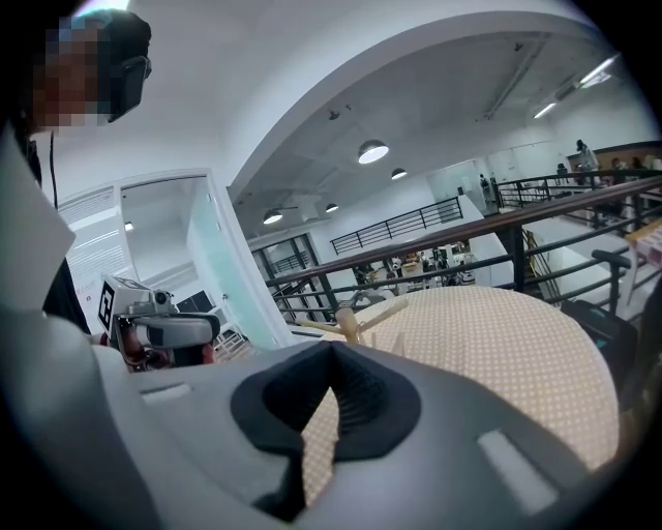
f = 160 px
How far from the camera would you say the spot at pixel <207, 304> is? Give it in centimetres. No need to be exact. Roughly 304 centimetres.
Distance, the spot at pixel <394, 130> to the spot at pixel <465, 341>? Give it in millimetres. Close to 5572 millimetres.
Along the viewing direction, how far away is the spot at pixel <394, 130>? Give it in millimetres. The camera is 3647 millimetres from the spot at pixel <394, 130>.
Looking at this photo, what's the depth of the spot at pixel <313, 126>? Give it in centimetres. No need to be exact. Depth: 278 centimetres.
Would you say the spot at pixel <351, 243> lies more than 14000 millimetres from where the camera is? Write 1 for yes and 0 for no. 0
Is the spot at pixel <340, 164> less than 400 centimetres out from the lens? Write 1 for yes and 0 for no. 0
